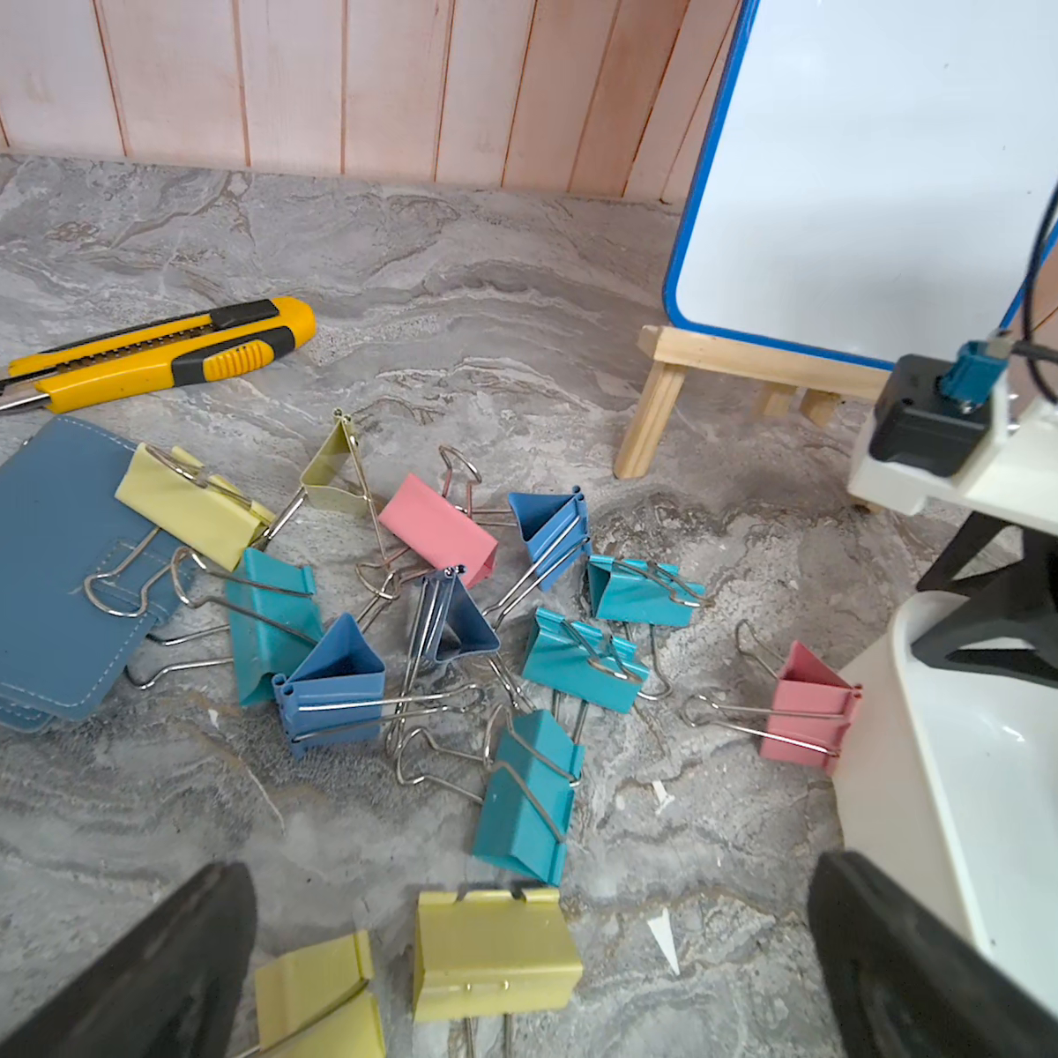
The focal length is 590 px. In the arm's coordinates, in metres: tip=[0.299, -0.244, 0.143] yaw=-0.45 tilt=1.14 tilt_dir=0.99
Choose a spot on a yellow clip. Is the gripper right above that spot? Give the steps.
Yellow clip: at (497, 960)
Spot straight below the gripper: (429, 946)
Error right in the picture ≈ 0.021 m
Error up in the picture ≈ -0.003 m
Picture right, in the arm's axes = (cos(yaw), sin(yaw)) = (cos(-0.45), sin(-0.45)) = (0.900, -0.435)
Picture up, in the arm's axes = (-sin(yaw), cos(yaw)) = (0.435, 0.900)
Move = error right · picture right + error up · picture up = 0.021 · (0.900, -0.435) + (-0.003) · (0.435, 0.900) = (0.018, -0.012) m
Target = tip + move = (0.299, -0.244) + (0.018, -0.012) = (0.317, -0.256) m
Distance to move = √(0.018² + (-0.012)²) = 0.022 m
Lined up (within 0.02 m)? 0.022 ≥ 0.02, so no
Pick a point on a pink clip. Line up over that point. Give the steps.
Pink clip: at (450, 541)
Spot straight below the gripper: (429, 946)
Error right in the picture ≈ -0.007 m (as if seen from straight overhead; perspective puts the point's pixel right of the landing spot)
Error up in the picture ≈ 0.139 m
Picture right, in the arm's axes = (cos(yaw), sin(yaw)) = (cos(-0.45), sin(-0.45)) = (0.900, -0.435)
Picture up, in the arm's axes = (-sin(yaw), cos(yaw)) = (0.435, 0.900)
Move = error right · picture right + error up · picture up = -0.007 · (0.900, -0.435) + 0.139 · (0.435, 0.900) = (0.054, 0.128) m
Target = tip + move = (0.299, -0.244) + (0.054, 0.128) = (0.353, -0.116) m
Distance to move = √(0.054² + 0.128²) = 0.139 m
Lined up before moving (within 0.02 m)? 0.139 ≥ 0.02, so no
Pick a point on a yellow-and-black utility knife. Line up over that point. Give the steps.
Yellow-and-black utility knife: at (204, 346)
Spot straight below the gripper: (429, 946)
Error right in the picture ≈ -0.132 m
Error up in the picture ≈ 0.224 m
Picture right, in the arm's axes = (cos(yaw), sin(yaw)) = (cos(-0.45), sin(-0.45)) = (0.900, -0.435)
Picture up, in the arm's axes = (-sin(yaw), cos(yaw)) = (0.435, 0.900)
Move = error right · picture right + error up · picture up = -0.132 · (0.900, -0.435) + 0.224 · (0.435, 0.900) = (-0.021, 0.259) m
Target = tip + move = (0.299, -0.244) + (-0.021, 0.259) = (0.278, 0.015) m
Distance to move = √((-0.021)² + 0.259²) = 0.260 m
Lined up before moving (within 0.02 m)? 0.260 ≥ 0.02, so no
